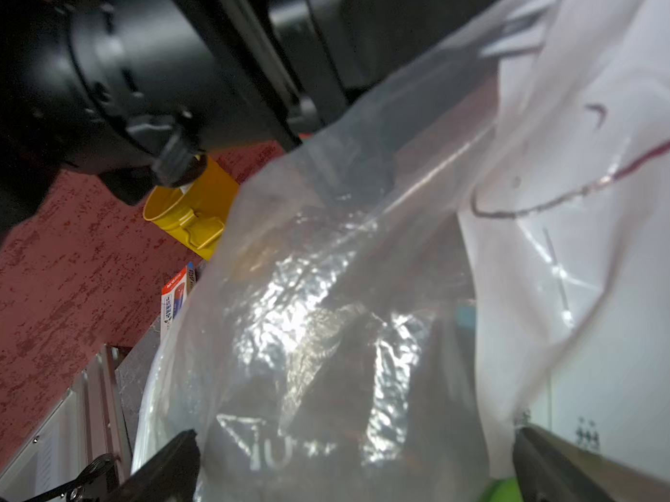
Q1. Does the end effector have to travel left to line up with the yellow cup?
A1. Yep

Q2. Does the end effector have to travel left to line up with the small carton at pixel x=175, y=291?
A2. Yep

Q3. how far ahead of the gripper tips is the yellow cup along its axis
(in cm)
A3. 24.6 cm

Q4. How far does the arm still need to advance before the fingertips are even with the small carton in cm?
A4. 31.5 cm

